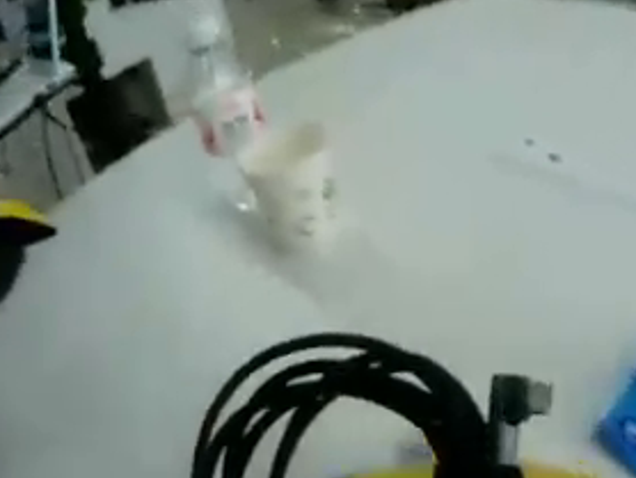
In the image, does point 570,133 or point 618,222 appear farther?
point 570,133

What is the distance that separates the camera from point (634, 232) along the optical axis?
0.991 ft

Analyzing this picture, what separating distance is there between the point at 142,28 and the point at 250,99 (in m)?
1.926

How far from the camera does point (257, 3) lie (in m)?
4.486

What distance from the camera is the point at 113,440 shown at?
29.9 cm

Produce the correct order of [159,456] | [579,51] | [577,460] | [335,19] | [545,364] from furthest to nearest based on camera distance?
[335,19] → [579,51] → [159,456] → [545,364] → [577,460]

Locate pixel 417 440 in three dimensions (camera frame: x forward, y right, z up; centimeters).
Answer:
(24.0, 4.8, -10.7)

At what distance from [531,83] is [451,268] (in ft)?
1.086

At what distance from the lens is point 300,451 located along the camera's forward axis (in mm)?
256

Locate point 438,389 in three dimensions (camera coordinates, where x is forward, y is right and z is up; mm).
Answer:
(127, 32, -42)

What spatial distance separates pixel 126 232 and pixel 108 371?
0.189m

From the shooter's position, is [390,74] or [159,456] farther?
[390,74]

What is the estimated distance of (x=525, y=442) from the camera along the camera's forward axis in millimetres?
218

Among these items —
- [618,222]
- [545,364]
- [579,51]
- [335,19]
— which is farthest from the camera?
[335,19]

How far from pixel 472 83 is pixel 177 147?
394 millimetres

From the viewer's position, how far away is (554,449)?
8.22 inches

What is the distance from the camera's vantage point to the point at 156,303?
396 millimetres

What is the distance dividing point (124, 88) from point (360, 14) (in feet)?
8.580

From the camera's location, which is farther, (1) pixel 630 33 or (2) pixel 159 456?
(1) pixel 630 33

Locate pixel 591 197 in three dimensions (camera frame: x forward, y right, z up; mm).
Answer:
(345, 217, 35)

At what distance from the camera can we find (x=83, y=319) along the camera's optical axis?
16.20 inches

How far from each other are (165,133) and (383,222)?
0.439m

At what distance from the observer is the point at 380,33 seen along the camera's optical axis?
2.699ft
